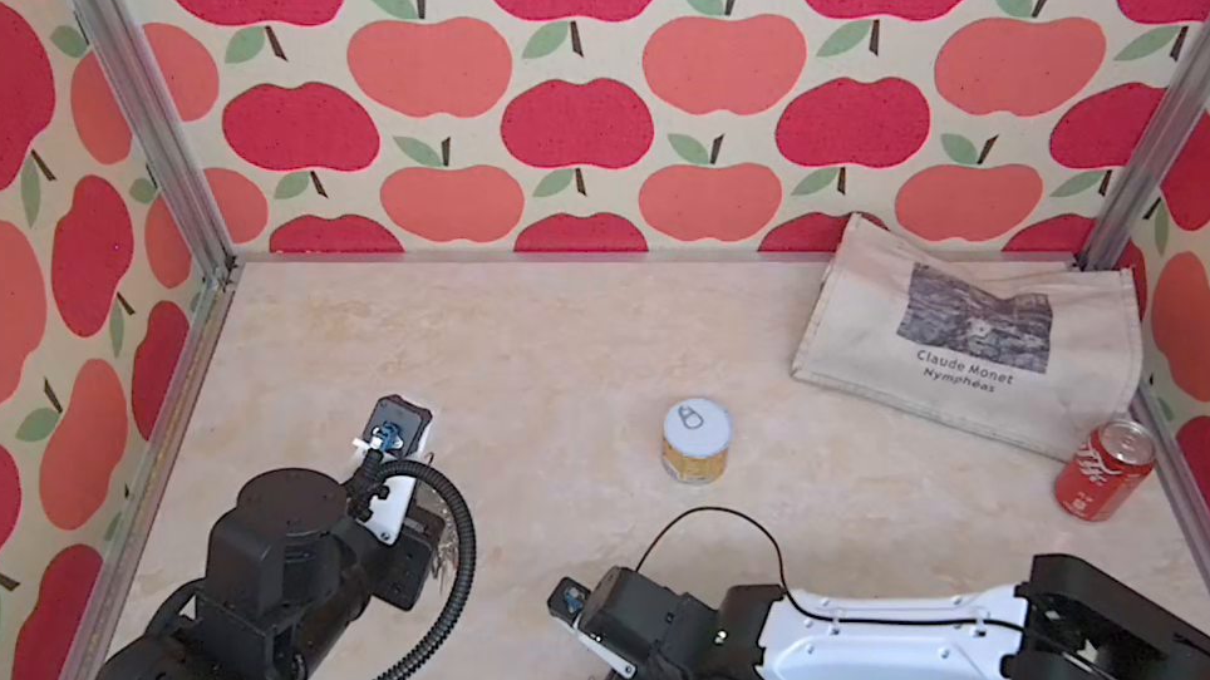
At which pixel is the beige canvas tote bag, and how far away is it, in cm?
(878, 321), 106.0 cm
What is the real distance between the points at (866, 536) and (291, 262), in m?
0.825
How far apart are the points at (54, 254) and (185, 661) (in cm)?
61.2
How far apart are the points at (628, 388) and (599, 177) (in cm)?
28.5
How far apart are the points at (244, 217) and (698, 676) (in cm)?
90.8
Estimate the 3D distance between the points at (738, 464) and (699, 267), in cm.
31.3
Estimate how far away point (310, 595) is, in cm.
49.8
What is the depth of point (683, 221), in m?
1.248
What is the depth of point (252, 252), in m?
1.282
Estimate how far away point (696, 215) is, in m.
1.231
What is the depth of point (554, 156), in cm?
116.6
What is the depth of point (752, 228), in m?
1.254
